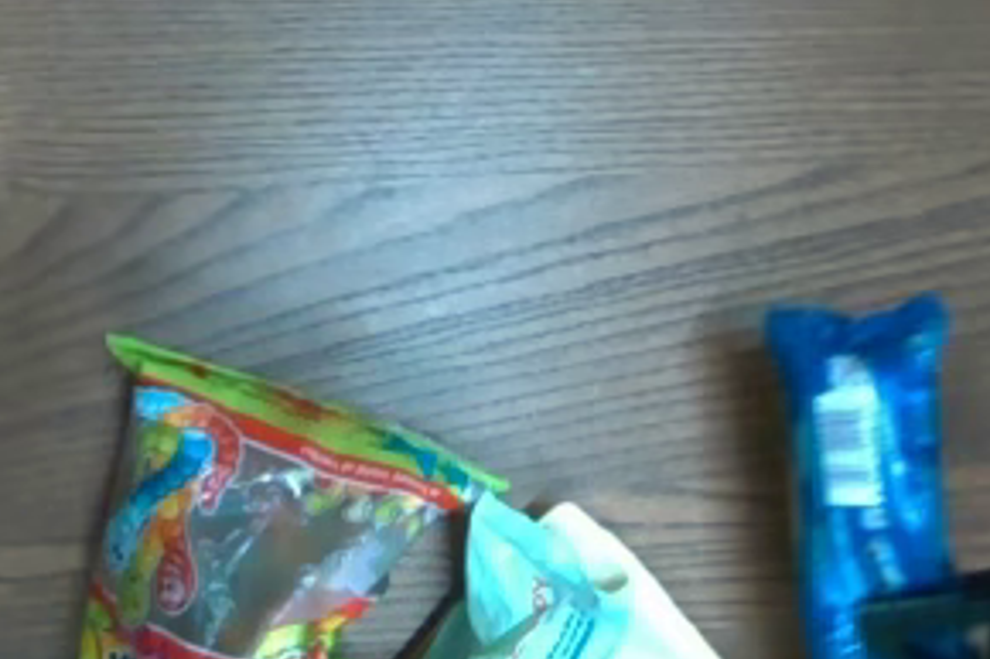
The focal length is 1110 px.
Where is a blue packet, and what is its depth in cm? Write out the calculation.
Location: (858, 363)
Edge pixels: (808, 589), (951, 575)
Size in pixels = √((951 − 808)² + (589 − 575)²) = 144 px
Real size ≈ 4.6 cm
Distance from the camera = focal length × real size ÷ size in pixels = 1110 × 4.6 ÷ 144 = 35.5 cm
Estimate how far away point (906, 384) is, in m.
0.37
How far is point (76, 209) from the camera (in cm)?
40.8
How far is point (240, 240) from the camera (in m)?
0.41
